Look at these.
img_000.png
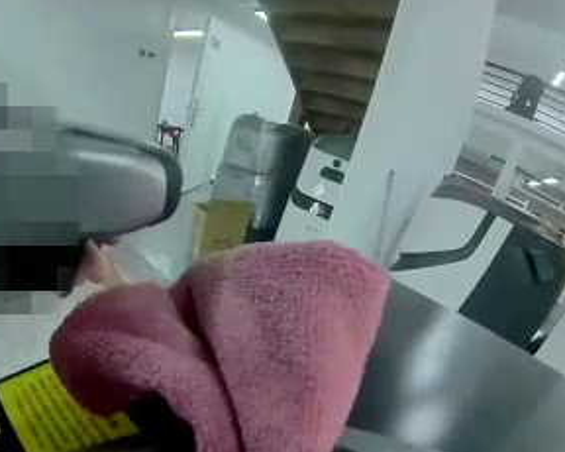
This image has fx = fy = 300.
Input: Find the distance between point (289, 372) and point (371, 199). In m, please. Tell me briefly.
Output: The distance separating point (289, 372) and point (371, 199) is roughly 1.18 meters.
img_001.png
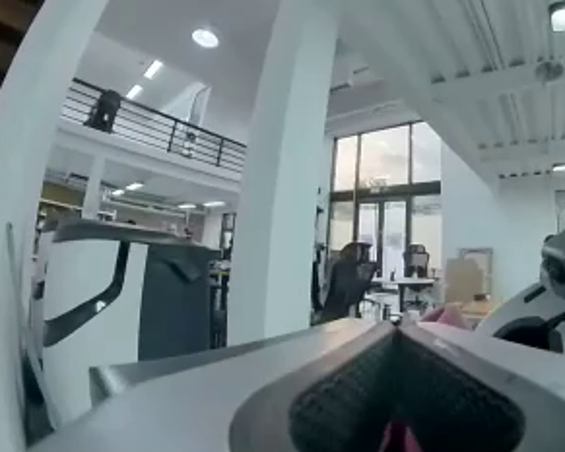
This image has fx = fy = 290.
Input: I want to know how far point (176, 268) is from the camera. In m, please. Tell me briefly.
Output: In camera coordinates, point (176, 268) has a depth of 1.31 meters.
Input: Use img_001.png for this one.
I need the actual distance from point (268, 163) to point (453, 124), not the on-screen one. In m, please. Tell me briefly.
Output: The real-world distance between point (268, 163) and point (453, 124) is approximately 2.51 meters.
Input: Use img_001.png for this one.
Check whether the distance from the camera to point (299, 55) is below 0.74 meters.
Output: no
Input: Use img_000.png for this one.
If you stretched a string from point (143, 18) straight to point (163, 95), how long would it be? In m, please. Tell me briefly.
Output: As the crow flies, point (143, 18) to point (163, 95) is 0.86 meters.
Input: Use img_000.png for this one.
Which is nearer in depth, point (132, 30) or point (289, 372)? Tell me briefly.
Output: Point (132, 30) and point (289, 372) differ in depth, and the closer of them is point (289, 372).
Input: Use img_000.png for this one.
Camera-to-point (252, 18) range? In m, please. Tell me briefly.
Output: The estimated depth of point (252, 18) from the camera is 3.40 meters.
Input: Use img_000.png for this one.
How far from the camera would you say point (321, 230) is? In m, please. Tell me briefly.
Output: Looking through the camera, point (321, 230) is about 1.94 meters away.
